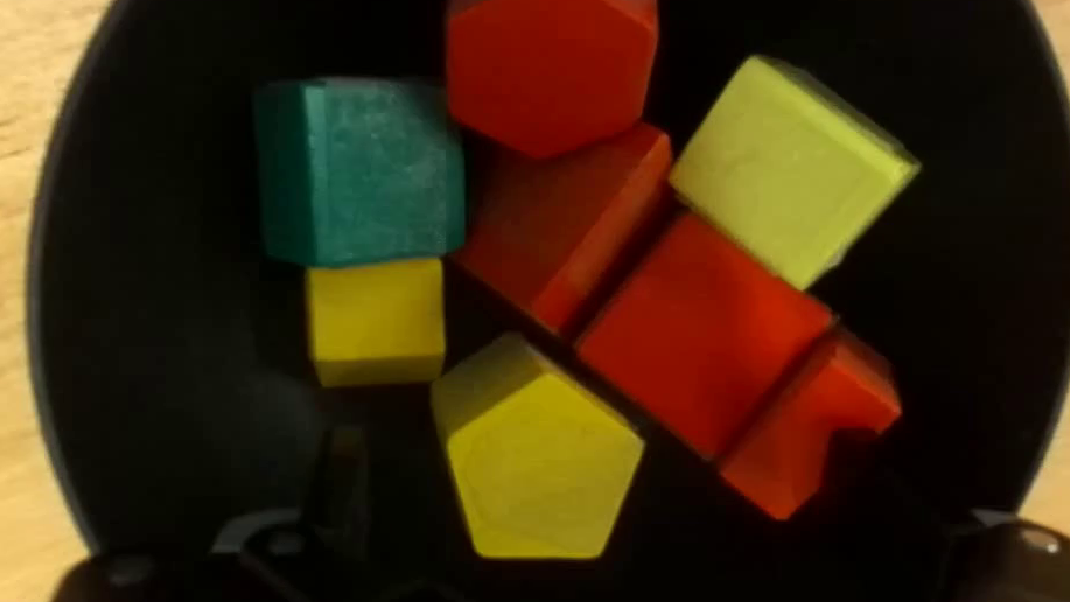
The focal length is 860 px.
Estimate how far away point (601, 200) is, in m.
0.159
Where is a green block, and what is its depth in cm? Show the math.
Pixel: (359, 140)
Edge pixels: (260, 178), (463, 163)
Span in pixels = sqrt((463 - 260)^2 + (178 - 163)^2) = 204 px
True span ≈ 3.9 cm
Distance from the camera = focal length * true span / span in pixels = 860 * 3.9 / 204 = 16.4 cm
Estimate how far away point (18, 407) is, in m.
0.195
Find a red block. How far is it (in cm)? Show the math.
Pixel: (697, 338)
Edge pixels: (643, 408), (759, 265)
Span in pixels = sqrt((759 - 643)^2 + (408 - 265)^2) = 184 px
True span ≈ 3.5 cm
Distance from the camera = focal length * true span / span in pixels = 860 * 3.5 / 184 = 16.4 cm
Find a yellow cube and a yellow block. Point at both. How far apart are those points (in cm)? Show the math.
Yellow cube: pixel (376, 303), depth ≈ 17.2 cm
Yellow block: pixel (542, 446), depth ≈ 16.4 cm
Gap across the image ≈ 4.3 cm
Depth gap = 17.2 - 16.4 = 0.8 cm
Distance = sqrt(gap across the image^2 + depth gap^2) = sqrt(4.3^2 + 0.8^2) = 4.4 cm
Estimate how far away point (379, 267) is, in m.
0.170
